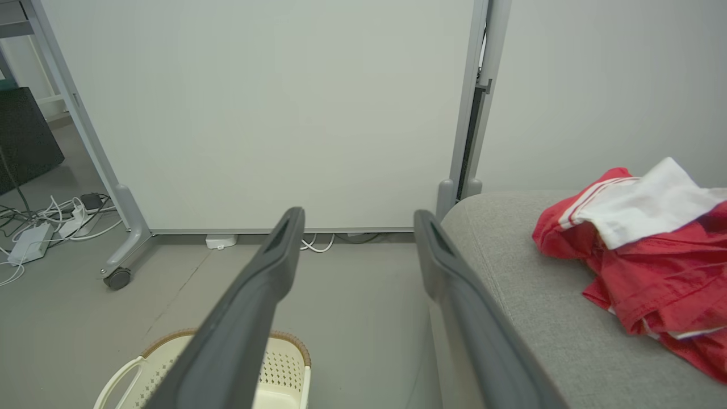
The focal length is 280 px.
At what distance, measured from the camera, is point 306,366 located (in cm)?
42.4

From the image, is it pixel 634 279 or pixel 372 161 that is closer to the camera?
pixel 634 279

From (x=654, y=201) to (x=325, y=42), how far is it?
0.62m

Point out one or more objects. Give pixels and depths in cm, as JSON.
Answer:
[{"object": "seat", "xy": [539, 318], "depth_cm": 27.3}]

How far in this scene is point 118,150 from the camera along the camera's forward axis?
2.465 ft

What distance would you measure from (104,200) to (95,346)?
80.9cm

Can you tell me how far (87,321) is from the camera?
2.234 feet

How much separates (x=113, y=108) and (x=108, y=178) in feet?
0.75

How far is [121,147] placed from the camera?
0.75 meters

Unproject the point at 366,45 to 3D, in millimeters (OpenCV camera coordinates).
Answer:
(9, -347, 609)

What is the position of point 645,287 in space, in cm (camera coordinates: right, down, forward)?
(24.8, 7.5, 22.8)

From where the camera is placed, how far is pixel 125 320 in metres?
0.69

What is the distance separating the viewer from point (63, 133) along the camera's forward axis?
2.18 meters

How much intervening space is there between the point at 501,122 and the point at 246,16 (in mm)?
643

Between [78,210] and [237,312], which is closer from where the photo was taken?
[237,312]

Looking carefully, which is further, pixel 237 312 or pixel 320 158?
pixel 320 158

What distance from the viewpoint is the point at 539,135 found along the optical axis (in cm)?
70.3

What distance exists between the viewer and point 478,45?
1.984ft
